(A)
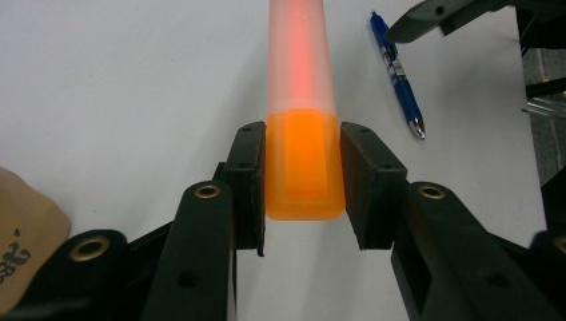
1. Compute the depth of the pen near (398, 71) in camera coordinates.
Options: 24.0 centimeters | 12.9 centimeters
24.0 centimeters
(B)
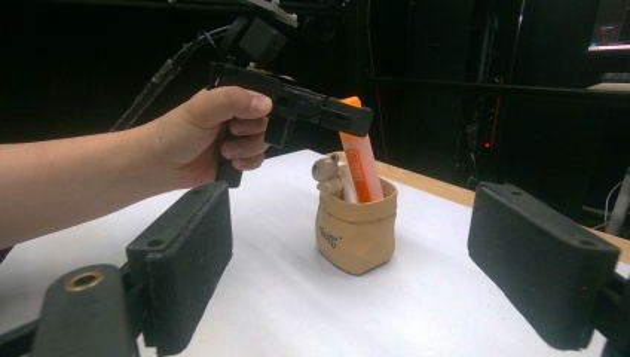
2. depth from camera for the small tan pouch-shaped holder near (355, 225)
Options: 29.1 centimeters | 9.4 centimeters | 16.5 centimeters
29.1 centimeters
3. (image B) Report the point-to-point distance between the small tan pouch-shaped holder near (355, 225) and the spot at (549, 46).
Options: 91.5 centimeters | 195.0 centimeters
195.0 centimeters
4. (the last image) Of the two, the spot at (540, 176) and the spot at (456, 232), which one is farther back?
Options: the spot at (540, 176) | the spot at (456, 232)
the spot at (540, 176)
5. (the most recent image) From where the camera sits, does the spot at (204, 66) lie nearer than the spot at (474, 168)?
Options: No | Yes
Yes
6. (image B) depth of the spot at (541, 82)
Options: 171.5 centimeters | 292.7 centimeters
171.5 centimeters
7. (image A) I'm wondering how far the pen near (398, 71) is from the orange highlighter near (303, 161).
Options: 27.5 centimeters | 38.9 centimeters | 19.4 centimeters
19.4 centimeters
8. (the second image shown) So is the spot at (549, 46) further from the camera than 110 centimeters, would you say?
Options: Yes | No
Yes
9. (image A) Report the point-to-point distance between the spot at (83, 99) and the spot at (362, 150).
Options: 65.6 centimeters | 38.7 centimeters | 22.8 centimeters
22.8 centimeters
